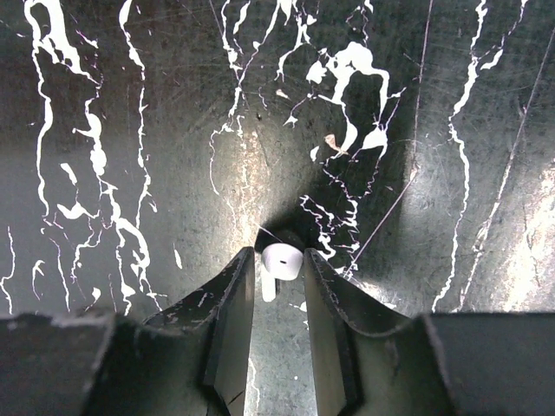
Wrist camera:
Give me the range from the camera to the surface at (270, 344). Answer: 172mm
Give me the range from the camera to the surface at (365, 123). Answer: 131mm
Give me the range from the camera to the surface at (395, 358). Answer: 39mm
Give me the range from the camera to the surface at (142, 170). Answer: 158mm
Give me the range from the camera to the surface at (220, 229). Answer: 158mm
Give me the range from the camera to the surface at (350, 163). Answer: 136mm
